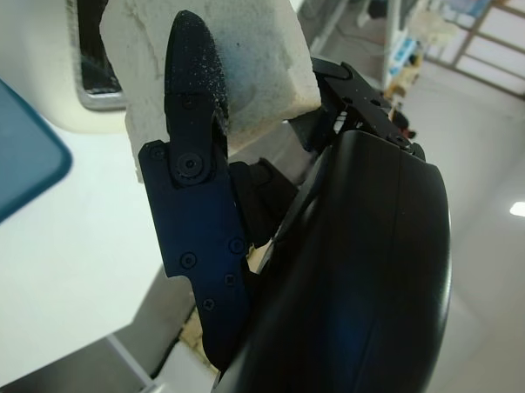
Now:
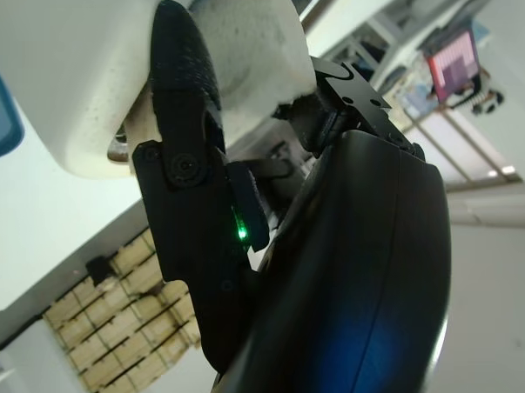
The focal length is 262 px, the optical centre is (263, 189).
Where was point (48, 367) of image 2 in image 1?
[197, 381]
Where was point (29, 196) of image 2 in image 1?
[103, 212]
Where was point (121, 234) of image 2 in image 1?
hidden
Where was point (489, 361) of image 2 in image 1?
out of view
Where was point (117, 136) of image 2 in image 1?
[84, 89]
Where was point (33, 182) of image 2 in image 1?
[101, 199]
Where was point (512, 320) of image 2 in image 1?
out of view
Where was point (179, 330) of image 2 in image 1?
hidden
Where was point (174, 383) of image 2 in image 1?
hidden
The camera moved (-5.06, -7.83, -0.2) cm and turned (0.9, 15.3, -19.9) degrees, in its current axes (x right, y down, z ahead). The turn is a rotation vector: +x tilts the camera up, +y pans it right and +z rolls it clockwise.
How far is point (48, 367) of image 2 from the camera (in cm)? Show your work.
In image 1: (197, 381)
Lens distortion: too large to triangulate
Depth ≈ 315.7 cm
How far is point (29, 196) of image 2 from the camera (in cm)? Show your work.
In image 1: (103, 212)
Lens distortion: small
Without the rotation = (103, 212) rotated by (-0.9, -15.3, 19.9) degrees = (-12, 139)
Disparity in y = 139 - 196 = -57 px
Pixels from centre = 139 - 189 = -50 px
Depth = (focal length * move down - pixels from centre * move ahead) / disparity = (262 * (-7.83) - (-50) * (-0.2)) / (-57) = (-2051.46 - 10) / (-57) = -2061.46 / (-57) = 36.2 cm
